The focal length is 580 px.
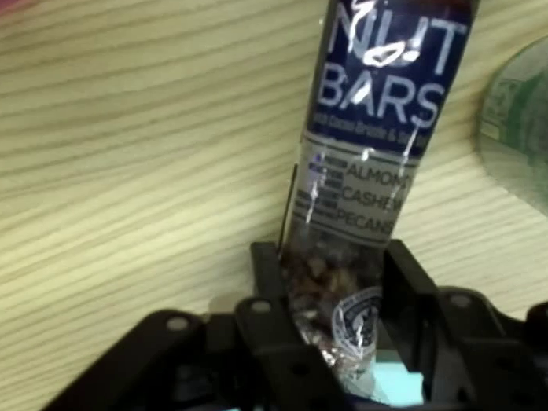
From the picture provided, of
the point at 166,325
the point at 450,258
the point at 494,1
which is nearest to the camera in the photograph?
the point at 166,325

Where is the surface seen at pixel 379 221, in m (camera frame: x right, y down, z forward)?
(0.027, 0.004, 0.152)

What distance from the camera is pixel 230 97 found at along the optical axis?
205 millimetres

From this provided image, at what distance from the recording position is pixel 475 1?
0.13 m

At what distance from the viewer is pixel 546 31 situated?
0.20 m

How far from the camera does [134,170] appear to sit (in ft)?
0.70

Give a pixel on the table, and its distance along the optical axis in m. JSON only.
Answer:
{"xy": [30, 177], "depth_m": 0.213}

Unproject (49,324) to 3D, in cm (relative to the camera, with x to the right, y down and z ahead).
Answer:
(-9.3, 4.9, 23.0)

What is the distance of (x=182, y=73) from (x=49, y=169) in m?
0.06

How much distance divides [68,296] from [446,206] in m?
0.15

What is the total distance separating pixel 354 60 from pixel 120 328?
150mm

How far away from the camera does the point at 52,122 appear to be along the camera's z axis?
8.15 inches

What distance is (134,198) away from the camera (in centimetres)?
21.6

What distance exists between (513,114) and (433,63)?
0.155 feet

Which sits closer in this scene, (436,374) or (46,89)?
(436,374)

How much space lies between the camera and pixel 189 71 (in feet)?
0.66

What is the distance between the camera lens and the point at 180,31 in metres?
0.20
